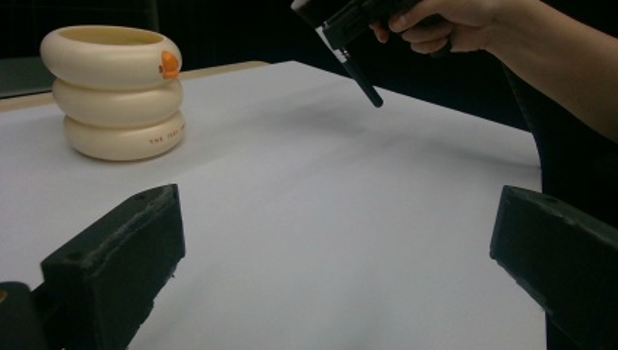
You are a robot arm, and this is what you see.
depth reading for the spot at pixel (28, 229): 208 millimeters
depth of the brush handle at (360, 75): 340 millimeters
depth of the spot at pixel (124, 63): 241 millimeters
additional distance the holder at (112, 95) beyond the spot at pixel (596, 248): 188 millimeters
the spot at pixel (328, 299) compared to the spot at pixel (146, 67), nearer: the spot at pixel (328, 299)
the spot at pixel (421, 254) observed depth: 244 millimeters
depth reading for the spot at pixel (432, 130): 465 millimeters
